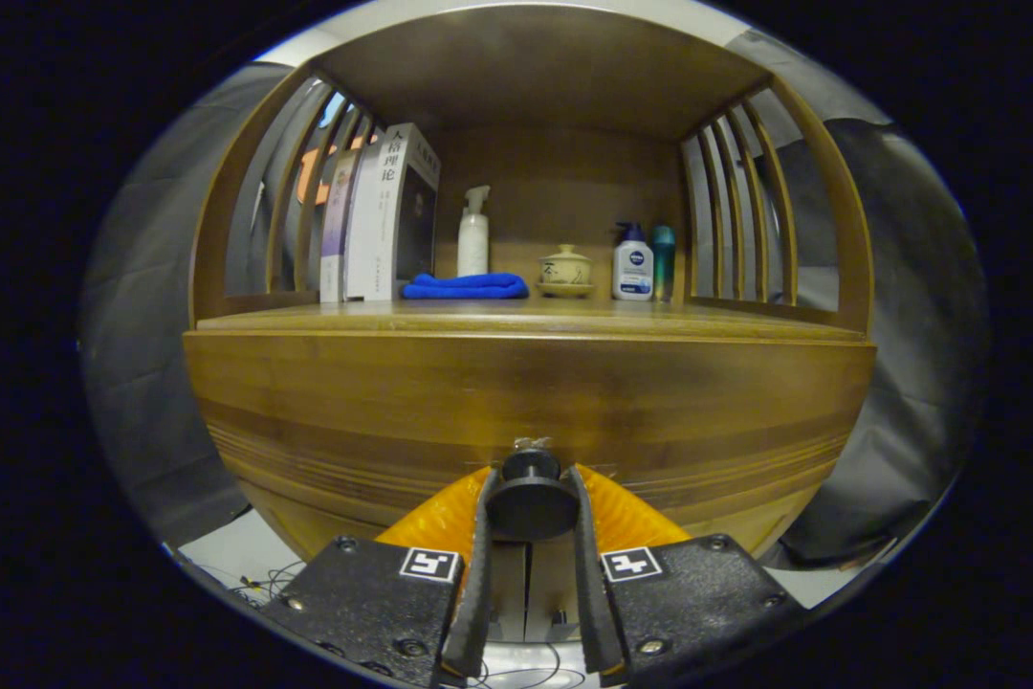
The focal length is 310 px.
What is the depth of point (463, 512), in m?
0.10
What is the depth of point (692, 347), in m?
0.13
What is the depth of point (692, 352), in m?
0.13
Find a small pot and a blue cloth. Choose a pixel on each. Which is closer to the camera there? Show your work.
Small pot: pixel (565, 266), depth ≈ 39.3 cm
Blue cloth: pixel (497, 285), depth ≈ 33.5 cm
Compare the depths: 33.5 < 39.3
Answer: blue cloth
